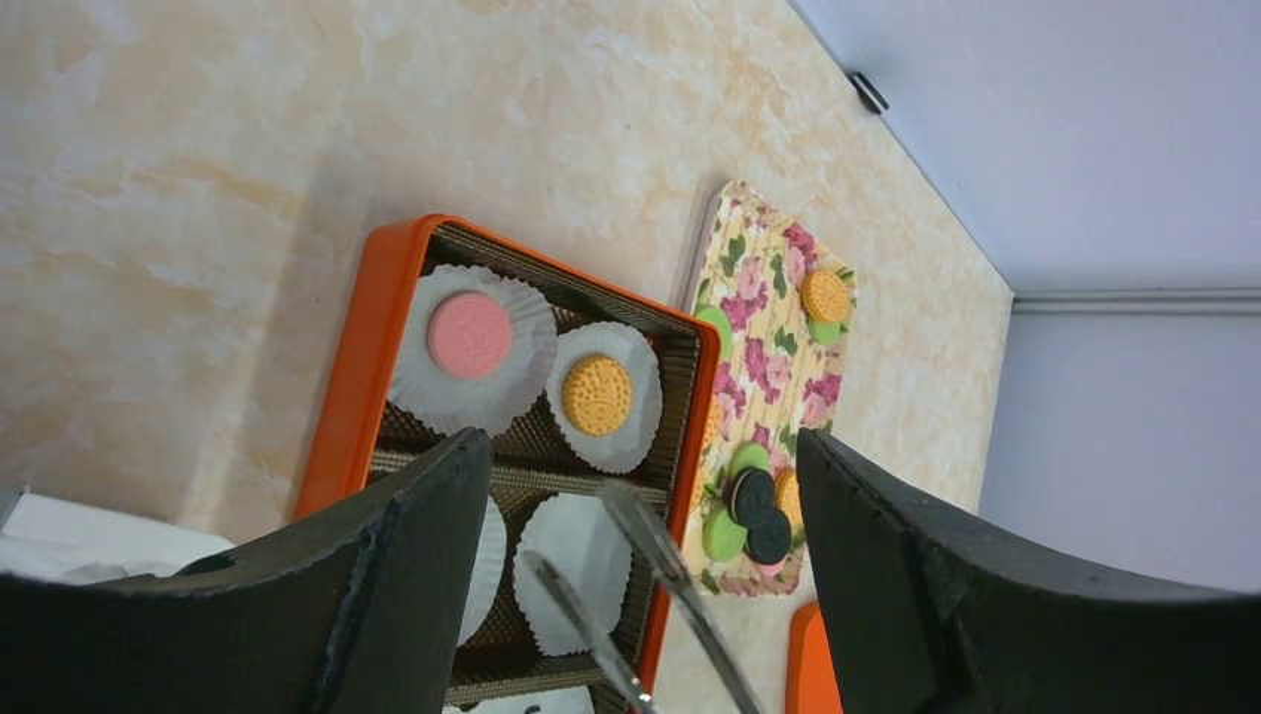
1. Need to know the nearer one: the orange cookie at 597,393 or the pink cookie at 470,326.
pink cookie
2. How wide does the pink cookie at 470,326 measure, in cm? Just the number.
4.4
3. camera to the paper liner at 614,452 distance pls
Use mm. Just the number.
400
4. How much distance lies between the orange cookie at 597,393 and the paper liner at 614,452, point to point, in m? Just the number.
0.042
